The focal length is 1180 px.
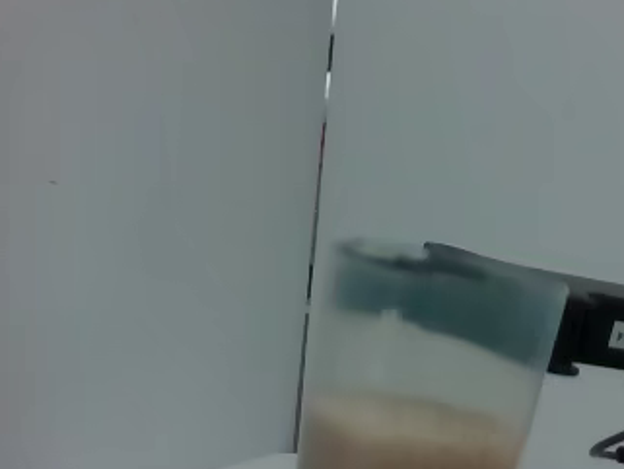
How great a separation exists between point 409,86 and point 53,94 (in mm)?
375

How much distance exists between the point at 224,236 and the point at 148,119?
13.1cm

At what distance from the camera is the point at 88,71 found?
73.8cm

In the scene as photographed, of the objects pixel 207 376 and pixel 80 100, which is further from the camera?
pixel 207 376

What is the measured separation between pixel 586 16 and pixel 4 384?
528mm

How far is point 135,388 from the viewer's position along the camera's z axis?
0.802 metres

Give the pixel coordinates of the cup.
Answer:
[420, 394]

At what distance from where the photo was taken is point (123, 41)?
0.767 meters

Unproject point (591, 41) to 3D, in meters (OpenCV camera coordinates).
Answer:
(0.213, -0.147, 0.933)

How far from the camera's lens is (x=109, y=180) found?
76.4 centimetres

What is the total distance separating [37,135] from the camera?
69.9 centimetres

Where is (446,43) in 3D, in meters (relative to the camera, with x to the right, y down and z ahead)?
(0.109, -0.156, 0.987)

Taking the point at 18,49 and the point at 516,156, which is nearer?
the point at 18,49

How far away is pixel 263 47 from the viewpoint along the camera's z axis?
0.928 metres

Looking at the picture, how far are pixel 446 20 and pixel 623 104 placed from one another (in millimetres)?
162

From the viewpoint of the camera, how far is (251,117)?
3.019 feet

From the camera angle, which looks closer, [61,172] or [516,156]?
[61,172]

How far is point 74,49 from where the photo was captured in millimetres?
725
